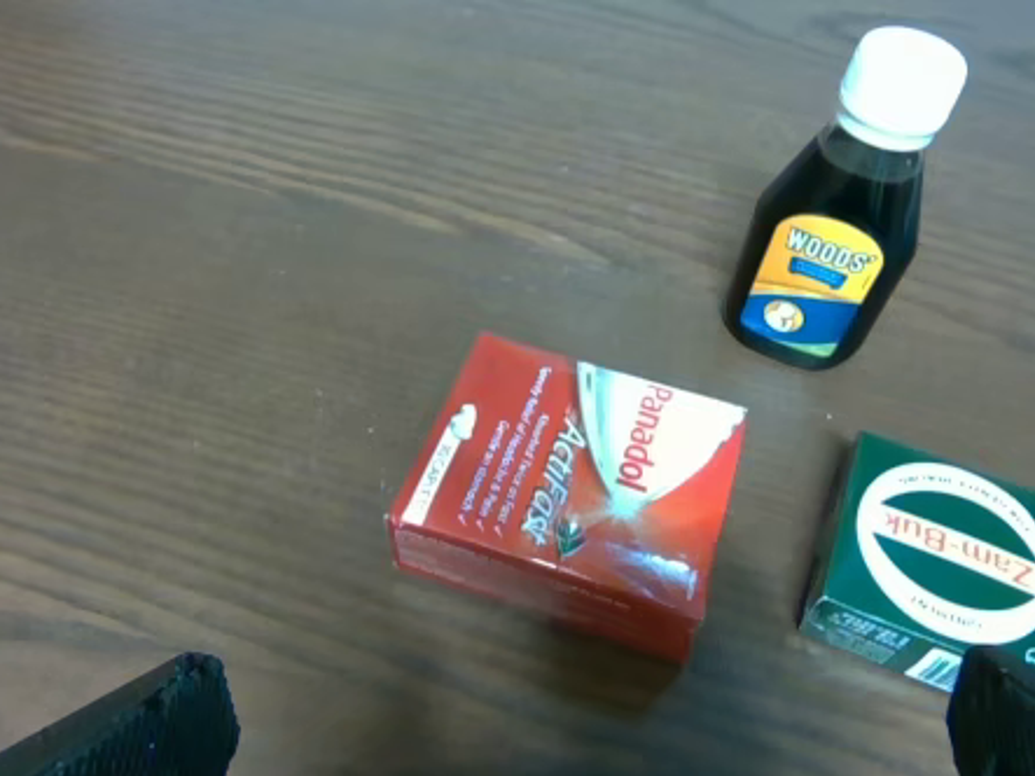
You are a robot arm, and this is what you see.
Question: Would a 1.8 in slot accommodate the red box at [559, 506] widthwise? Reply YES or NO.
Answer: NO

Question: Is it the bottle at [830, 241] or the smooth white cap that's closer to the camera? Tell me briefly.
Answer: It's the smooth white cap.

Question: What's the depth of the green Zam-Buk box at [938, 583] in this frame? Tell me briefly.
Answer: Close to 8.1 in.

